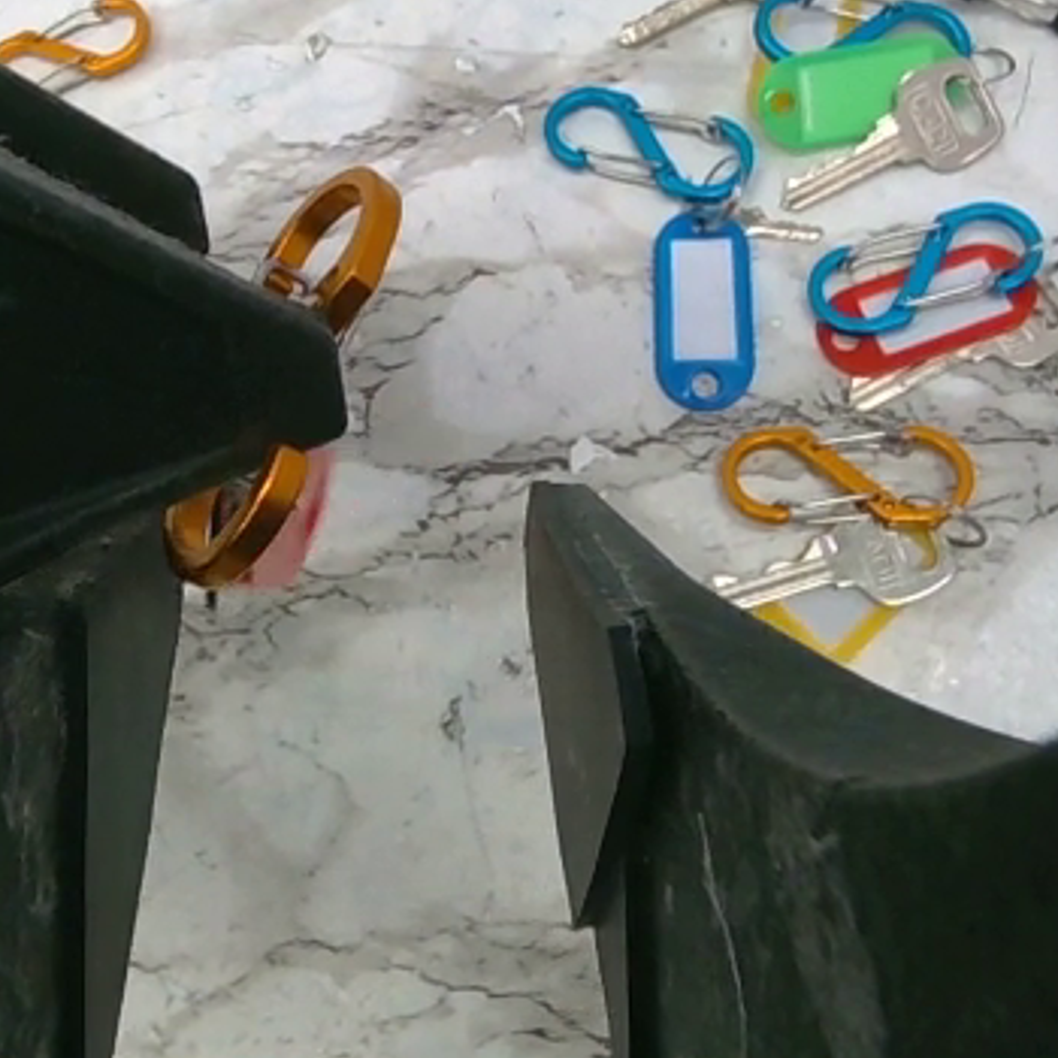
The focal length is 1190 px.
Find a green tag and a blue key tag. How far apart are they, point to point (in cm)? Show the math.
Green tag: pixel (820, 98), depth ≈ 28.0 cm
Blue key tag: pixel (699, 264), depth ≈ 27.8 cm
Offset across the image ≈ 4.9 cm
Depth offset = 28.0 - 27.8 = 0.2 cm
Distance = sqrt(offset across the image^2 + depth offset^2) = sqrt(4.9^2 + 0.2^2) = 4.9 cm
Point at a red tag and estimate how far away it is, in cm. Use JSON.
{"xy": [950, 324], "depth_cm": 26.3}
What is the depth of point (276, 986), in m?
0.25
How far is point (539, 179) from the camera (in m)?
0.30
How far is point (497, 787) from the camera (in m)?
0.25
